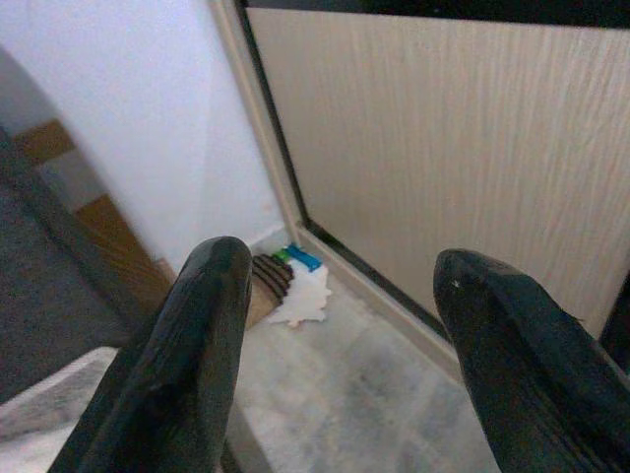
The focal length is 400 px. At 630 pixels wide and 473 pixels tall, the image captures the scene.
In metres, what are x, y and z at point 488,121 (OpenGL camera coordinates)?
(0.195, 0.134, -0.460)

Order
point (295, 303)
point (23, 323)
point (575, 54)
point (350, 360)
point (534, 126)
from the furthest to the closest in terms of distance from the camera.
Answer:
point (295, 303) → point (350, 360) → point (23, 323) → point (534, 126) → point (575, 54)

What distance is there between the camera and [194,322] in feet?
0.21

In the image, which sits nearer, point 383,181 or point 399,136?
point 399,136

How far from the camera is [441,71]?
479 millimetres

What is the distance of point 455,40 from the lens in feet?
1.45

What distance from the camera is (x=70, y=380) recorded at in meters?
0.57

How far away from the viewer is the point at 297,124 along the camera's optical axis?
0.89 meters

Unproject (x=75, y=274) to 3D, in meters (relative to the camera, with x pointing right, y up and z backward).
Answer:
(-0.337, -0.050, -0.549)

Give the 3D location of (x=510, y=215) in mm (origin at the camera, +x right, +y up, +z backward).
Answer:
(241, 28, -506)

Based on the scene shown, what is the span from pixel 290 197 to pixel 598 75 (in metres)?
0.85

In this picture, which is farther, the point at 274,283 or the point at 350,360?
the point at 274,283

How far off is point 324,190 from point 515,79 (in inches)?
22.90

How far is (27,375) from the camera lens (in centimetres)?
56.2

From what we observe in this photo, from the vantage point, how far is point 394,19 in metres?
0.50

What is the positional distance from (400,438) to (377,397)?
0.09 m

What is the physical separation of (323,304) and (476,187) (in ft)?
2.02

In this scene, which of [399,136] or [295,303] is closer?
[399,136]

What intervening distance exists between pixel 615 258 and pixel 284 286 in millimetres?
807

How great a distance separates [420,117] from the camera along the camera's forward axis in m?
0.55

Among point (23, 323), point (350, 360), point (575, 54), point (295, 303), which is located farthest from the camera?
point (295, 303)

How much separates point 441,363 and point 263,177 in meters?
0.66

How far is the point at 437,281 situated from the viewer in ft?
0.34
